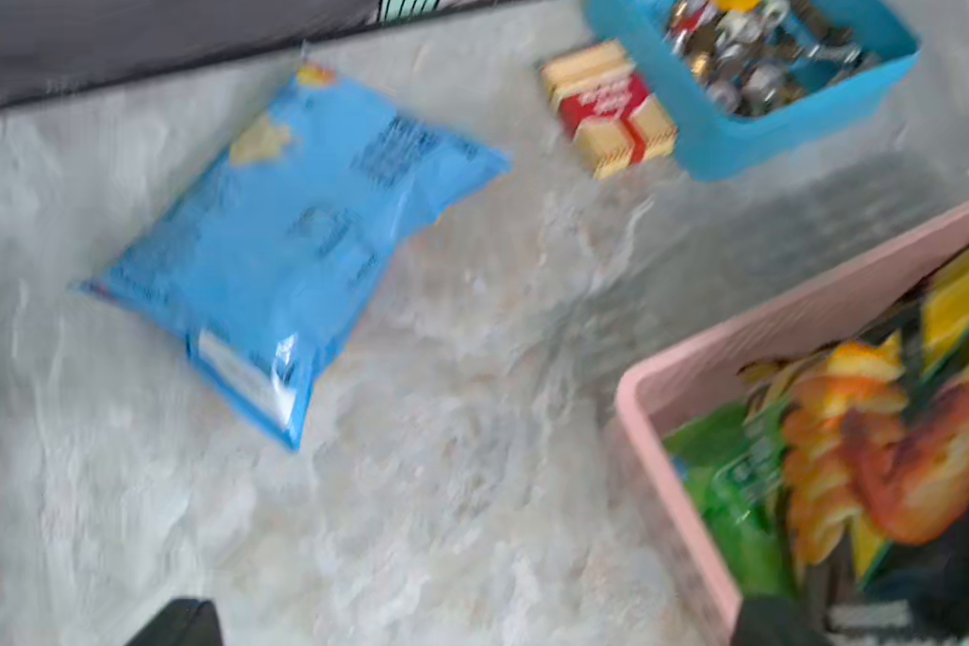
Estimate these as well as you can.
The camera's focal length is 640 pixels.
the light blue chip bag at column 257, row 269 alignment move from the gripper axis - Left by 116 millimeters and down by 64 millimeters
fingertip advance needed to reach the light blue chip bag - 239 millimeters
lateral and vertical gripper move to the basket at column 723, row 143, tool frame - Right by 171 millimeters and down by 38 millimeters
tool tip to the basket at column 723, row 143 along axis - 365 millimeters
